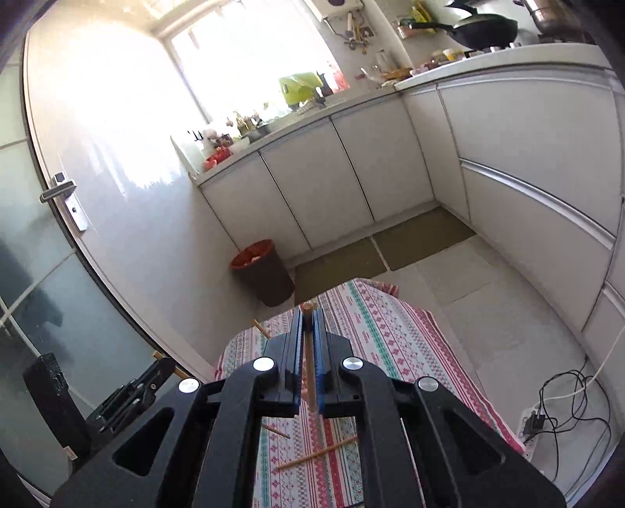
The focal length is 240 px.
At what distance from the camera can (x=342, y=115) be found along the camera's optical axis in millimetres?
1040

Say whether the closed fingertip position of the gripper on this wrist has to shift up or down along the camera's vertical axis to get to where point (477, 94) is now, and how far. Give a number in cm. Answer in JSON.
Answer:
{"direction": "up", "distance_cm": 52.1}

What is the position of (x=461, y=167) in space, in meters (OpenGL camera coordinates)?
(0.630, 0.372, -0.796)

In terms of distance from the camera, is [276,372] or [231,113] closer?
[276,372]

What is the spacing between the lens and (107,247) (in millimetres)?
548

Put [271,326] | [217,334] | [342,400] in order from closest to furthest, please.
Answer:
[342,400], [271,326], [217,334]

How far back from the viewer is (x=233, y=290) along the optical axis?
1196 millimetres

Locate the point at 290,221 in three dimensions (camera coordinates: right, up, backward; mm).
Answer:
(-104, 205, -1340)

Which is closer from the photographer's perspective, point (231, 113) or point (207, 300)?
point (207, 300)

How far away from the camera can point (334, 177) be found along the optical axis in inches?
47.66

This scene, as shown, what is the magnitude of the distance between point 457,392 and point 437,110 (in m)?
0.971

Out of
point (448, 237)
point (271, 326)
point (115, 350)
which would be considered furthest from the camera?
point (448, 237)

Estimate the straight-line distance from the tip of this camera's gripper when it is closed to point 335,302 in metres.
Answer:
0.571

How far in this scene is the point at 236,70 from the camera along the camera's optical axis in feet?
4.473

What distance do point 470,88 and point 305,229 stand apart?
1091 mm

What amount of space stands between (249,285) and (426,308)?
0.884 m

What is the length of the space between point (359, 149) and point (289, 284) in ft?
2.664

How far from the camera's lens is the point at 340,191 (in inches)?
49.16

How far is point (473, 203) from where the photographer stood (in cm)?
83.3

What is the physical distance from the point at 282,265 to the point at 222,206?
48.3 cm

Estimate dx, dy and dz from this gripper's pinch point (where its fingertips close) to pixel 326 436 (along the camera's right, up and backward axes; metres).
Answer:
(0.034, -0.313, -0.247)

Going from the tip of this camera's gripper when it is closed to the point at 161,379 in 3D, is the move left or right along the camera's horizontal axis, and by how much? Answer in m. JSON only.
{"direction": "left", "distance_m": 0.146}

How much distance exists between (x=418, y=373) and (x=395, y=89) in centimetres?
122.3

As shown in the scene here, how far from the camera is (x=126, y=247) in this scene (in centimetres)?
63.2

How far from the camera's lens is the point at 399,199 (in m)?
1.273

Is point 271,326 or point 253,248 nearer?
point 271,326

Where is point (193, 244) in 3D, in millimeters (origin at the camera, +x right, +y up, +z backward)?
(-530, 66, -1021)
